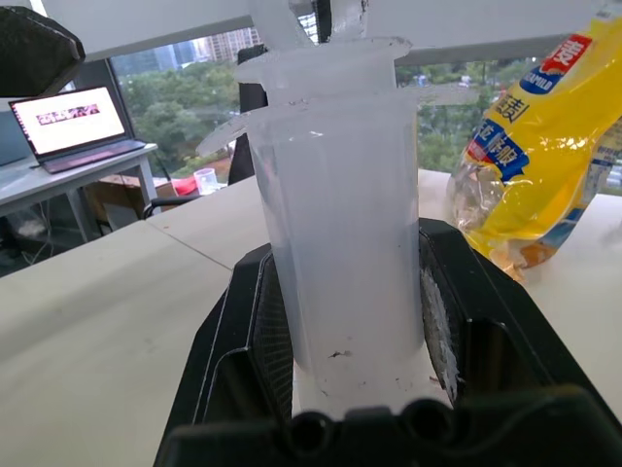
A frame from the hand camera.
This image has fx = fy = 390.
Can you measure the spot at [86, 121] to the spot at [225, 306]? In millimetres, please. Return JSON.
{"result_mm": 1420}
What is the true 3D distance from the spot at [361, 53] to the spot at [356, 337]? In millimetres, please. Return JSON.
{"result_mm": 56}
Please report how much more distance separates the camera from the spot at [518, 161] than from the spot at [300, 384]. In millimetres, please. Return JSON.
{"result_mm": 216}
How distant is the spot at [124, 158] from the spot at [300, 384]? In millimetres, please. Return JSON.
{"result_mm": 1259}
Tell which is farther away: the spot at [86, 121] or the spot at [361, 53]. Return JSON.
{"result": "spot at [86, 121]"}
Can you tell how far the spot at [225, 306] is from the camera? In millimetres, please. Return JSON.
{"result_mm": 69}
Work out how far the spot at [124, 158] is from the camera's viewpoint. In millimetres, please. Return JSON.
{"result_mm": 1184}
